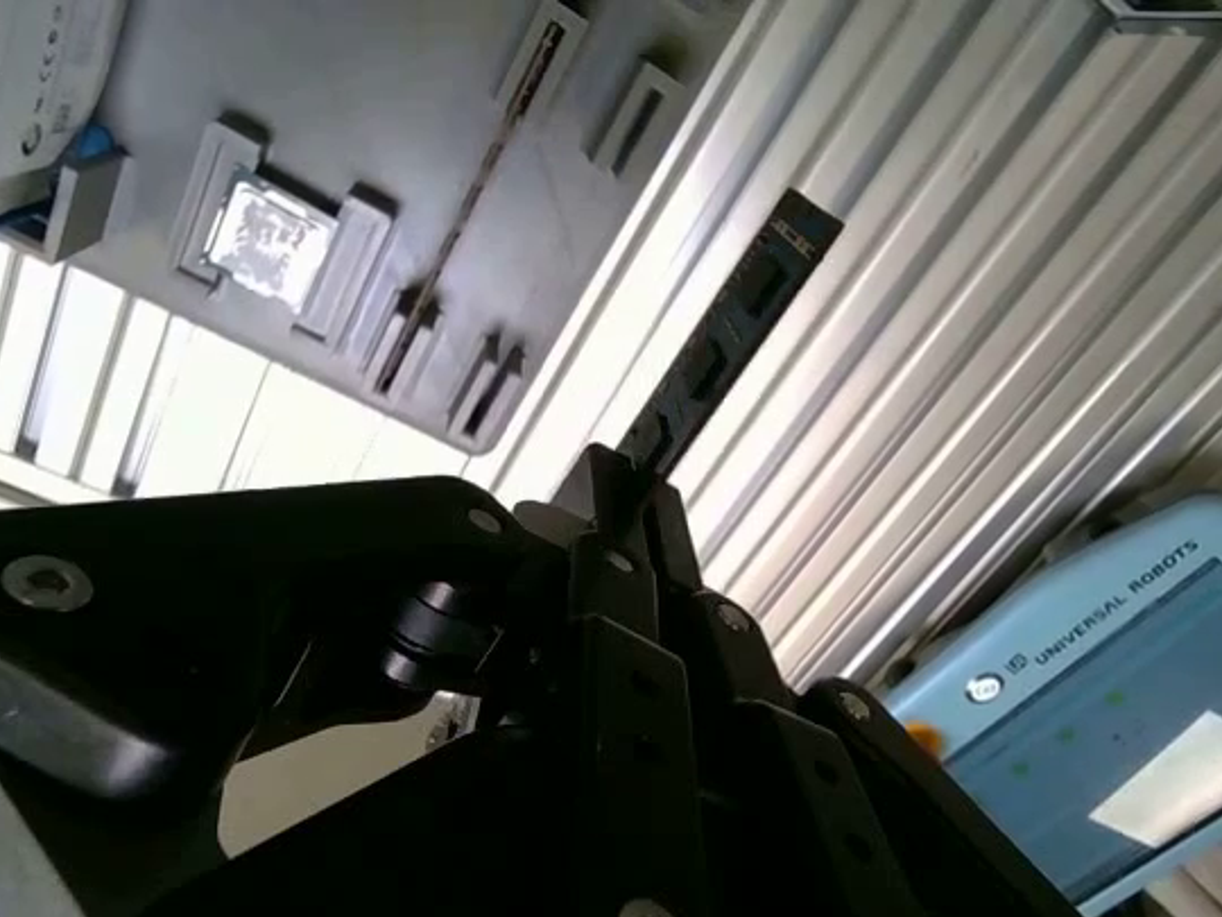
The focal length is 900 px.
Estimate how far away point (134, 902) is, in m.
0.07
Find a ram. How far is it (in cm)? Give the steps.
Position in the image: (729, 343)
Opposite edges: (644, 464), (815, 207)
Span in pixels = √((815 − 644)² + (464 − 207)²) = 309 px
Physical span ≈ 4.8 cm
Distance = focal length × physical span ÷ span in pixels = 900 × 4.8 ÷ 309 = 14.0 cm
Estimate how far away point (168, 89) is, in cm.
29.1
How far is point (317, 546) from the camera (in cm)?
9.1
